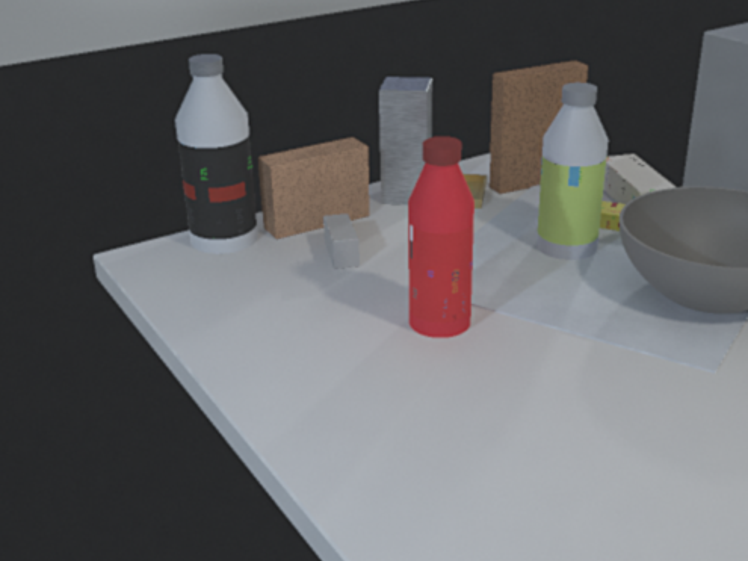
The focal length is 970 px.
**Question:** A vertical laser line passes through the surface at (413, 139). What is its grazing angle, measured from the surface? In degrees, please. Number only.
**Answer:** 0

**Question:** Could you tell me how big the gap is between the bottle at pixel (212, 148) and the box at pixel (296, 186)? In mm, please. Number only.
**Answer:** 10

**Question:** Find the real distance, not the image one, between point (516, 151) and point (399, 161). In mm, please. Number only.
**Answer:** 130

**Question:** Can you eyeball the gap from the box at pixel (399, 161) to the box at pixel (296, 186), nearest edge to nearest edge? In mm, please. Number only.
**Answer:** 26

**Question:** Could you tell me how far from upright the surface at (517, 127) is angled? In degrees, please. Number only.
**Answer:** 0

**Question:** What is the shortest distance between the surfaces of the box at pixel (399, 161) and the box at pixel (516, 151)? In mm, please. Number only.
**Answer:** 64

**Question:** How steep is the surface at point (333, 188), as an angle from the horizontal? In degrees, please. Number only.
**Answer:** 90

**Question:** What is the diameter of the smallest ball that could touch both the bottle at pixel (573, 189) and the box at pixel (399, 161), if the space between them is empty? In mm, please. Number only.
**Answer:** 141

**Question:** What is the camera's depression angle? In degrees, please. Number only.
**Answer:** 28

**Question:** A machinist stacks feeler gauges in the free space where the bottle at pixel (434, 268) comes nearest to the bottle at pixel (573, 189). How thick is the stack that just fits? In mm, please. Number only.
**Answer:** 134

